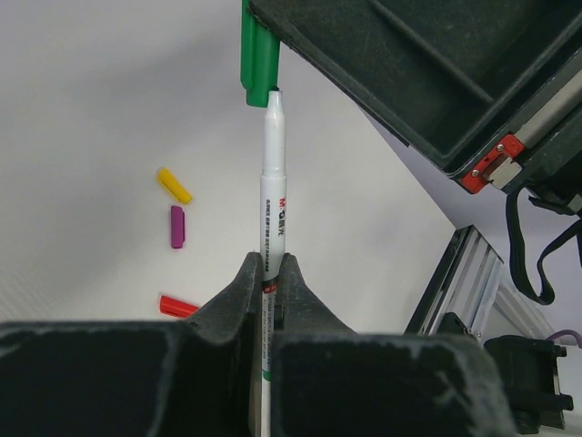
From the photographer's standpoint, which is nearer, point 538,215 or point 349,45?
point 349,45

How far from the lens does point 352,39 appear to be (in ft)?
0.360

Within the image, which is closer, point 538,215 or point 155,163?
point 155,163

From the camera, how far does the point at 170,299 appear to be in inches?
12.54

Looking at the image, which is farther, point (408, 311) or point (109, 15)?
point (408, 311)

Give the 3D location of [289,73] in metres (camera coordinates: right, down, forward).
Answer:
(-0.001, -0.216, 0.519)

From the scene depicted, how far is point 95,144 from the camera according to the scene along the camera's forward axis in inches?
13.31

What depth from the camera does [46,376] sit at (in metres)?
0.031

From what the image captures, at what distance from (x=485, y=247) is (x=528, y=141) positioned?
1.947 feet

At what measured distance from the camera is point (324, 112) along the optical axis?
1.736 ft

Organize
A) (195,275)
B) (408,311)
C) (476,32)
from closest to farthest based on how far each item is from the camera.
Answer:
(476,32)
(195,275)
(408,311)

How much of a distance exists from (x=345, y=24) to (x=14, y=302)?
0.985 ft

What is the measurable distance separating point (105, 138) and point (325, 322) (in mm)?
341

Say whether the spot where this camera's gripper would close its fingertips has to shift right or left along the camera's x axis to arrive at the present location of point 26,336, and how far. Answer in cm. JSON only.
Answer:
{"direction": "left", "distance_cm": 2.7}

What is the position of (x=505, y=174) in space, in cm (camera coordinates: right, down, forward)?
(6.6, -1.4, 10.8)

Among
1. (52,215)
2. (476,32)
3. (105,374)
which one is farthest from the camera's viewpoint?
(52,215)

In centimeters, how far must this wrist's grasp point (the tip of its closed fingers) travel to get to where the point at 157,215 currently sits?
23.7

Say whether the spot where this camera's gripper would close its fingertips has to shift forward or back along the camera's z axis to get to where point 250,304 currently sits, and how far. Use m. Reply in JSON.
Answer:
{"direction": "back", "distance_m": 0.057}

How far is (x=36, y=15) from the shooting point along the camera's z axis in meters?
0.352

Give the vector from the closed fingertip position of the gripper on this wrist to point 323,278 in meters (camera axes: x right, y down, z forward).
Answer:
(0.038, 0.049, 0.275)

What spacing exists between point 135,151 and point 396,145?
42.4cm

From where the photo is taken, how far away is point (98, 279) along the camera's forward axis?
30.0 cm

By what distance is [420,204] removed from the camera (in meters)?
0.580

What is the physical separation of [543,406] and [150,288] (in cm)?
37.4

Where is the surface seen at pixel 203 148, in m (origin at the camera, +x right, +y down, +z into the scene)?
(-0.097, -0.081, 0.399)

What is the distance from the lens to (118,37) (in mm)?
391

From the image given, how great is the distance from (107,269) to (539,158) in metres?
0.313
